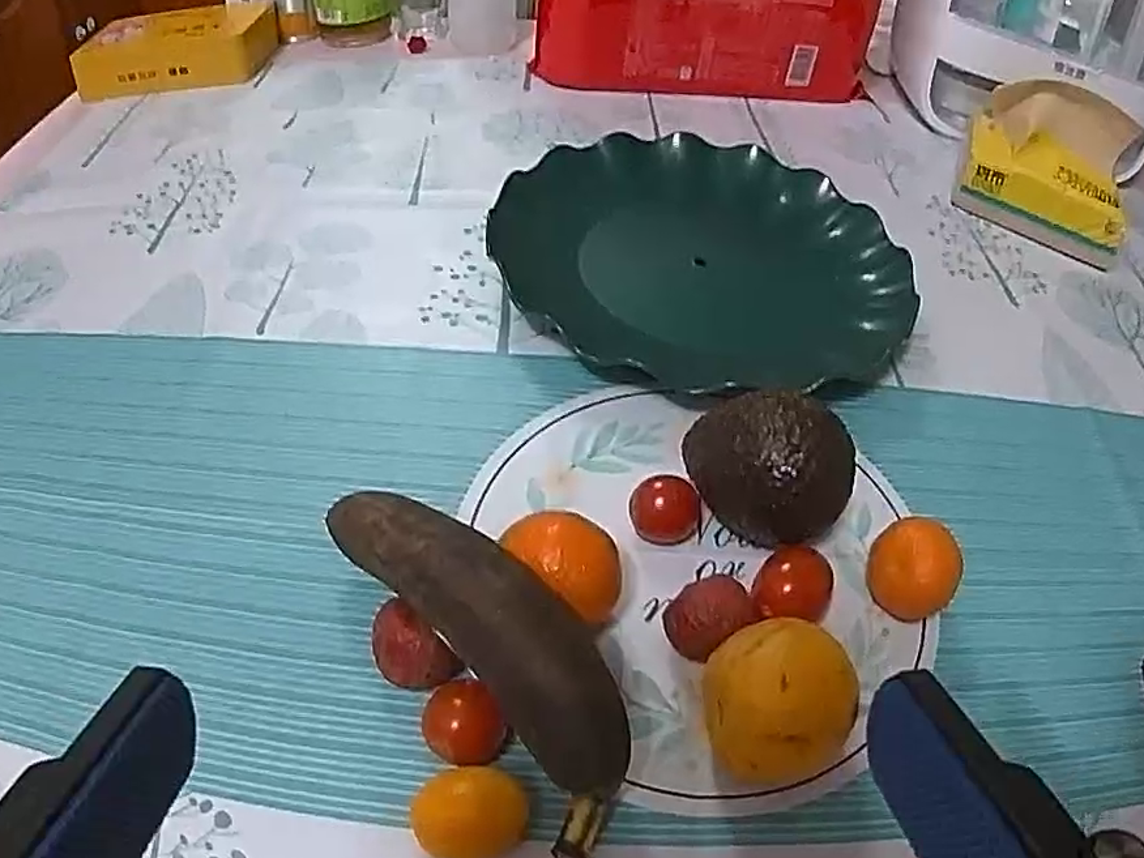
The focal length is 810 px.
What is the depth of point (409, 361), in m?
0.39
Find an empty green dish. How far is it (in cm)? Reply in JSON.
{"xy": [867, 328], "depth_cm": 39.1}
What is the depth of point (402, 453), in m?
0.35
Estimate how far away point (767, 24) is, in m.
0.55
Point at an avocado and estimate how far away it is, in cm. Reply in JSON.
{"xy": [772, 465], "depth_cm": 28.6}
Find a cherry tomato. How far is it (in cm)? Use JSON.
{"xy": [465, 721], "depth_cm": 24.5}
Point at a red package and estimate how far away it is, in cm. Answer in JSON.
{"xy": [704, 1], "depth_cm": 52.7}
